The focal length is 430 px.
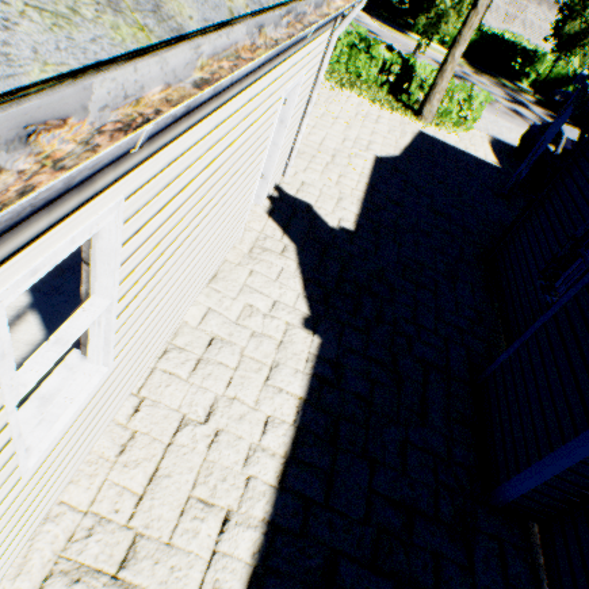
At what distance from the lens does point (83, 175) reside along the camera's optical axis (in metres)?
1.19

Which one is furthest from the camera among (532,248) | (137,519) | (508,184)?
(508,184)

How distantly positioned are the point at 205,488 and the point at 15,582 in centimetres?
157

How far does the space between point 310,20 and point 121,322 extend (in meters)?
3.16

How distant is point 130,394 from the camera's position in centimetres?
438

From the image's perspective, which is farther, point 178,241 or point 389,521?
point 389,521

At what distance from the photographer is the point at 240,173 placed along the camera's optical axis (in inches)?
206

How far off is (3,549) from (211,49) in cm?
339

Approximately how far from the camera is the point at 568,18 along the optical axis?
24929mm

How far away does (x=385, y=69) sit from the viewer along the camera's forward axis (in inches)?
647

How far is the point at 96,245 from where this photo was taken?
8.88 ft

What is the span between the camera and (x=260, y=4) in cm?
273

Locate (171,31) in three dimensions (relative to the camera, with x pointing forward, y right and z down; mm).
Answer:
(1788, -486, -1020)

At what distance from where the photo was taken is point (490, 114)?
66.8 feet

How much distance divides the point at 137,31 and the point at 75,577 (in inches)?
142

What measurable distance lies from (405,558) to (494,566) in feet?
3.45

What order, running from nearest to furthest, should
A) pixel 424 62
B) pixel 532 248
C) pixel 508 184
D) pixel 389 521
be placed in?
pixel 389 521
pixel 532 248
pixel 508 184
pixel 424 62

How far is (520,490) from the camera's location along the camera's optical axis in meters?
4.61

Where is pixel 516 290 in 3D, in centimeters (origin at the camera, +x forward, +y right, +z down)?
(787, 397, -4)

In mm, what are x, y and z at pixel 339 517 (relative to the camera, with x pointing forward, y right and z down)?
(4143, 443, 2234)

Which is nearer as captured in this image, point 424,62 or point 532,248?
point 532,248

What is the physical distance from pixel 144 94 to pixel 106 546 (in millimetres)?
3351
